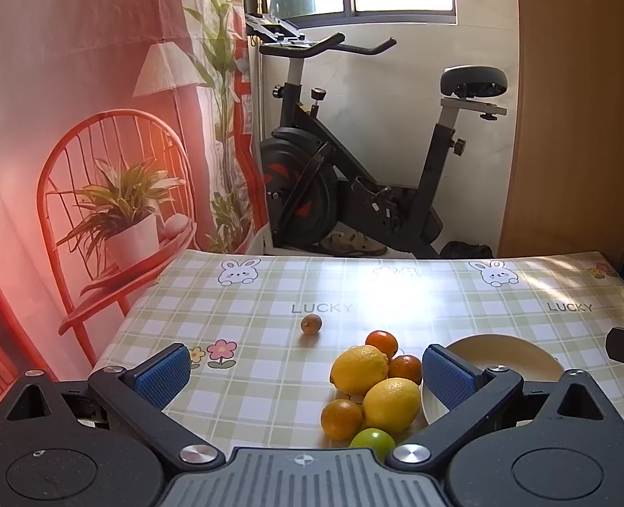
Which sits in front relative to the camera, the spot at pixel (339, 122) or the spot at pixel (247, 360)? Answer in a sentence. The spot at pixel (247, 360) is nearer.
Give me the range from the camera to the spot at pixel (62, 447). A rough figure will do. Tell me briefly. Somewhere near 49 millimeters.
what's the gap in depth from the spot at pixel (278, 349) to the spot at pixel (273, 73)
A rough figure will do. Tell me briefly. By about 1047 millimeters.
